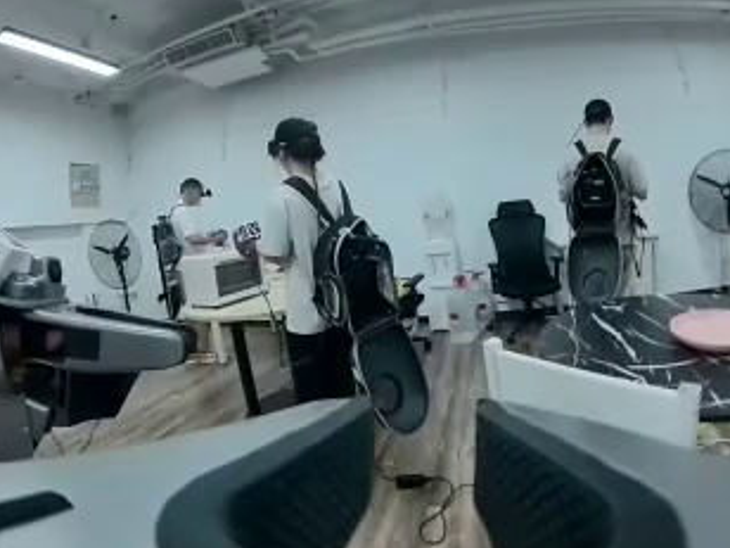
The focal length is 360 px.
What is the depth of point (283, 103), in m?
3.651
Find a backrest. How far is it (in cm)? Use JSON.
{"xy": [652, 411], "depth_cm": 38.3}
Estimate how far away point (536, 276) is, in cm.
302.1
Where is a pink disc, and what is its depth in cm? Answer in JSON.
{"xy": [721, 333], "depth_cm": 70.8}
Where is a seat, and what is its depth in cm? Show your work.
Location: (524, 274)
Opposite edges: (517, 203), (530, 319)
Size in the image = √((530 - 517)² + (319 - 203)²) = 117 px
Actual size ≈ 101.6 cm
Distance = focal length × actual size / size in the image = 360 × 101.6 / 117 = 312.6 cm
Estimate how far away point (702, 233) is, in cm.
294.1
